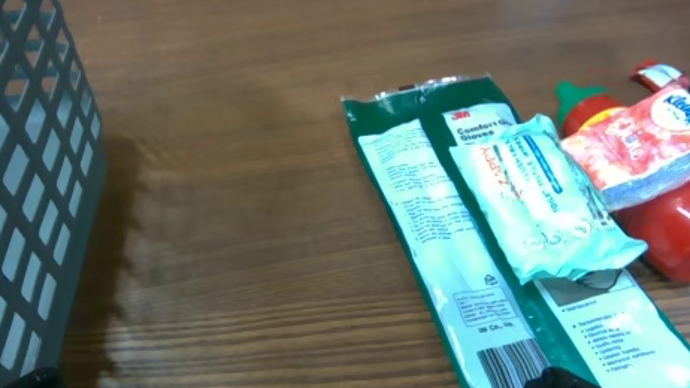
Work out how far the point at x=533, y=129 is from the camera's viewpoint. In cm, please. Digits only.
35
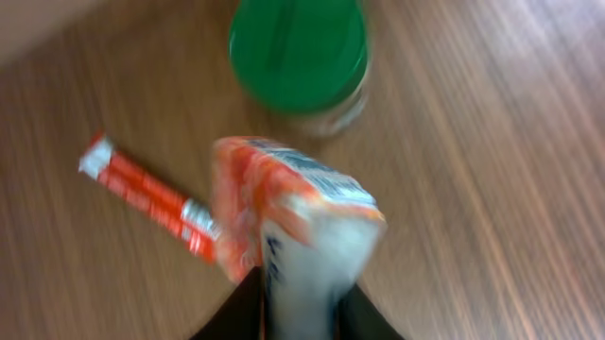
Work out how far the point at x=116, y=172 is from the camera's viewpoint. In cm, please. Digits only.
26
